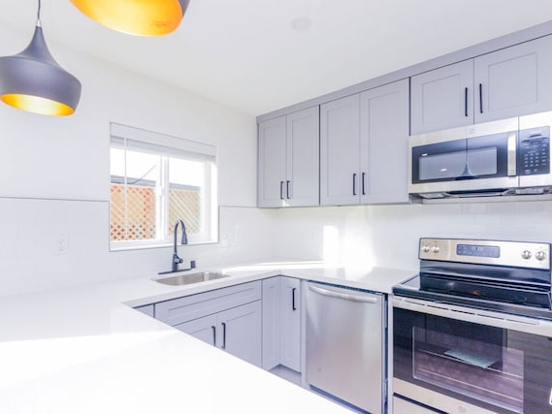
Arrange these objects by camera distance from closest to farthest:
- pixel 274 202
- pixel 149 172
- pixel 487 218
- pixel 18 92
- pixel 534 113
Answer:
pixel 18 92 < pixel 534 113 < pixel 487 218 < pixel 149 172 < pixel 274 202

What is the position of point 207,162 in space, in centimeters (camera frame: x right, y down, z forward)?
(-61, -40, 277)

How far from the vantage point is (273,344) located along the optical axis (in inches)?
94.5

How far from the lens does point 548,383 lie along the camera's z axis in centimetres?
131

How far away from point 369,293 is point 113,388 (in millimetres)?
1503

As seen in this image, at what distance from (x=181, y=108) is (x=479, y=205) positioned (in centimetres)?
234

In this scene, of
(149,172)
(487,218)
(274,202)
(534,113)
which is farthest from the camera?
(274,202)

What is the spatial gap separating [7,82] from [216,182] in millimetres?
1728

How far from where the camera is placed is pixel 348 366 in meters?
1.99

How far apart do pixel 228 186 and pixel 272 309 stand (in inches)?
46.3

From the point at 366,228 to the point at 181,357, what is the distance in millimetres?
2005

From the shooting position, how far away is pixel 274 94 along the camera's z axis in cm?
258

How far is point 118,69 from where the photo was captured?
2.16 meters

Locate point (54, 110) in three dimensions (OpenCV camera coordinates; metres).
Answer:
(-0.97, -0.43, 1.38)

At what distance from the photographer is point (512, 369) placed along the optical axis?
4.59ft

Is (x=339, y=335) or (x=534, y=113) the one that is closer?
(x=534, y=113)

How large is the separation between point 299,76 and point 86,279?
1.99 meters

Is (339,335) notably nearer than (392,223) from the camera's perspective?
Yes

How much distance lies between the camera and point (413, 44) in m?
1.81

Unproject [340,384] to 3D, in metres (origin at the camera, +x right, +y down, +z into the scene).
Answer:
(0.43, 1.19, 2.03)

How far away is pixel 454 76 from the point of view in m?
1.89

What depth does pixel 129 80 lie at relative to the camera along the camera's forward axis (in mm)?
2205
